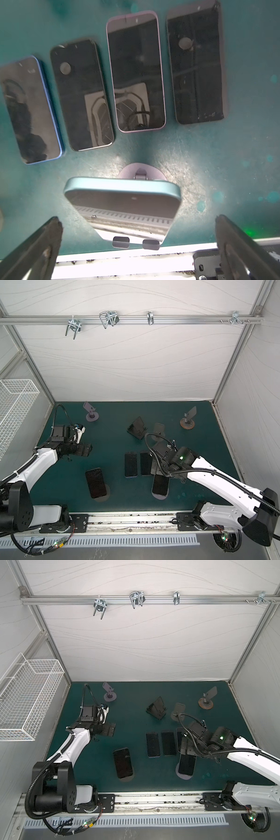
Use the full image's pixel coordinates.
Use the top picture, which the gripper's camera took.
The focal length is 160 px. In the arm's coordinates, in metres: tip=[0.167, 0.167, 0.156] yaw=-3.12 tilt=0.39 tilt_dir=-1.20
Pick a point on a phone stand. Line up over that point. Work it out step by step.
Phone stand: at (141, 171)
Going straight down, the gripper lands at: (149, 161)
Offset right in the image ≈ -0.012 m
Offset up in the image ≈ -0.014 m
Image right, in the arm's axes = (cos(yaw), sin(yaw)) = (cos(-3.12), sin(-3.12)) = (-1.000, -0.022)
Image up, in the arm's axes = (-sin(yaw), cos(yaw)) = (0.022, -1.000)
Move = offset right · image right + offset up · image up = -0.012 · (-1.000, -0.022) + (-0.014) · (0.022, -1.000) = (0.012, 0.014) m
Target = tip + move = (0.167, 0.167) + (0.012, 0.014) = (0.179, 0.181) m
Length of the move = √(0.012² + 0.014²) = 0.018 m
Lined up before moving (within 0.02 m)? 0.018 < 0.02, so yes
